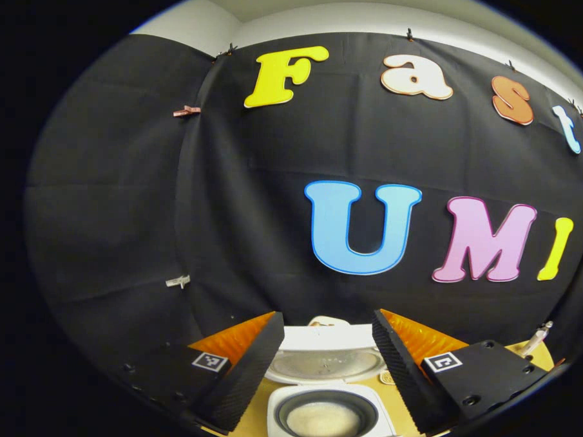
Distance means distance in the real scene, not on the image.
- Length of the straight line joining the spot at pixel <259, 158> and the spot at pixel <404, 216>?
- 48.7 cm
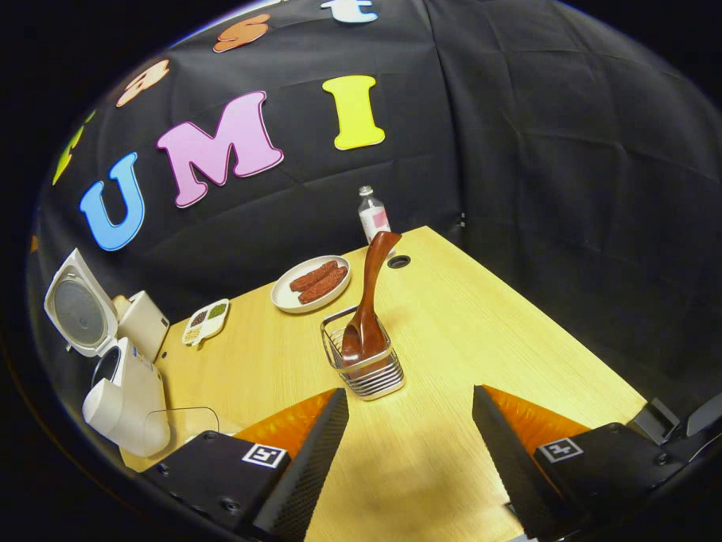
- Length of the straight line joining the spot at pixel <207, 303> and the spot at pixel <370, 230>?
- 62.7 cm
